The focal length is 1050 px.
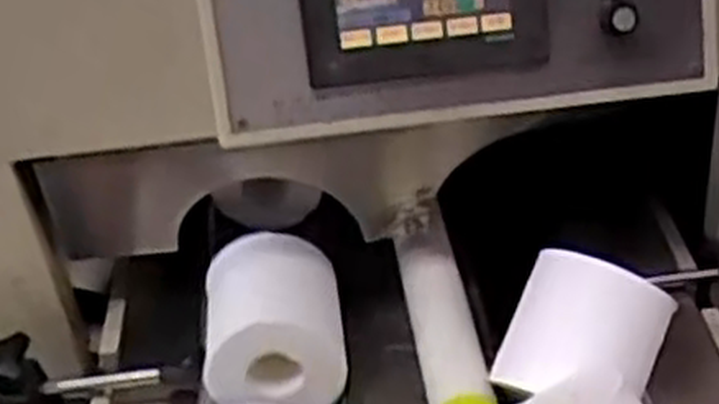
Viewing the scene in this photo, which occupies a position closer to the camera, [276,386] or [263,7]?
[263,7]

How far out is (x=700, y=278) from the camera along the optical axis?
0.855 m

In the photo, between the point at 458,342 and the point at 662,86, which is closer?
the point at 662,86

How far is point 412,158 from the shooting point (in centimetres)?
79.4

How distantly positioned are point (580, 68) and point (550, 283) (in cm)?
16.8

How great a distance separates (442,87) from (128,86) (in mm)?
232

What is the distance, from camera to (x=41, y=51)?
74.6 cm

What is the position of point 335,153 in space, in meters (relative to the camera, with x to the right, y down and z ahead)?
(-0.017, -0.036, 0.786)

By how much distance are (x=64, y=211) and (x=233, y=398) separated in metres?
0.194

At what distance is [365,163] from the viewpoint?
0.795 meters

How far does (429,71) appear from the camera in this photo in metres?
0.682

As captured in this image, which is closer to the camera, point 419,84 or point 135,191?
point 419,84

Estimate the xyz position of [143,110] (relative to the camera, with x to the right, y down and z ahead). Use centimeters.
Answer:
(-15.4, -6.6, 76.8)

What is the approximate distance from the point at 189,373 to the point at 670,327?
14.19 inches

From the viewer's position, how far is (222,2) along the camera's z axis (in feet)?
2.197

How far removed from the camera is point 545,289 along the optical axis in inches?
29.99

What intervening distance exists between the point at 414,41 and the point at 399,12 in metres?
0.022

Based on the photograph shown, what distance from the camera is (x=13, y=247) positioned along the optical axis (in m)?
0.820

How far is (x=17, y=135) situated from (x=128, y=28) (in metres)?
0.113

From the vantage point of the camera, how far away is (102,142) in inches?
30.63

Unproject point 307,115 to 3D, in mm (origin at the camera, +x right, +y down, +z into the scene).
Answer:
(-34, -57, 696)
